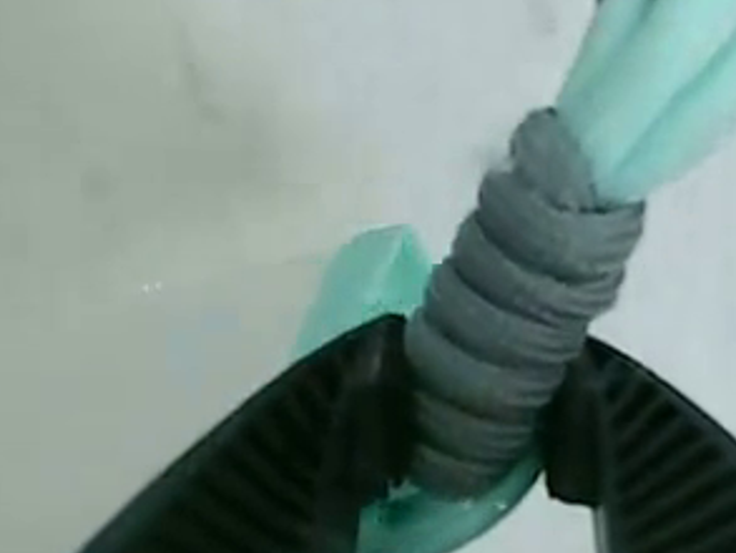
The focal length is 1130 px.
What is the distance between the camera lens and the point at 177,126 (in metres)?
0.289

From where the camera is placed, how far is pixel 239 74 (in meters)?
0.288

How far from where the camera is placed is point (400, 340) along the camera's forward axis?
0.131 m

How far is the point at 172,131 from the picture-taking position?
0.289 meters

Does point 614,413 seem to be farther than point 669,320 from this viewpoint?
No

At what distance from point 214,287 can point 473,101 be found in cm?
7.9

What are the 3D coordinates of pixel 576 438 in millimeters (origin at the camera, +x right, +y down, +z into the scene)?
(22, 18, 122)

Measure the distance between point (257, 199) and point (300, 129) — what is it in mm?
20

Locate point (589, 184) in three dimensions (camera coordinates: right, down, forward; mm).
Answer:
(23, -10, 116)

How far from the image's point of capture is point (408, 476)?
131mm

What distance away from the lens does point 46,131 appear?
0.954 ft

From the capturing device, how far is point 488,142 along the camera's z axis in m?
0.285

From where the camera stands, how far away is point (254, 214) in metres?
0.289

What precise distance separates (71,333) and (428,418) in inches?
7.18

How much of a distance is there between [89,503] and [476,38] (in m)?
0.149

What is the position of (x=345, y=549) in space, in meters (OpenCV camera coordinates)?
(-0.002, 0.026, 0.113)

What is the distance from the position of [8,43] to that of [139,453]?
0.343 ft

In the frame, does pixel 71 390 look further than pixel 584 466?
Yes

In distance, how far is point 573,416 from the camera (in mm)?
123
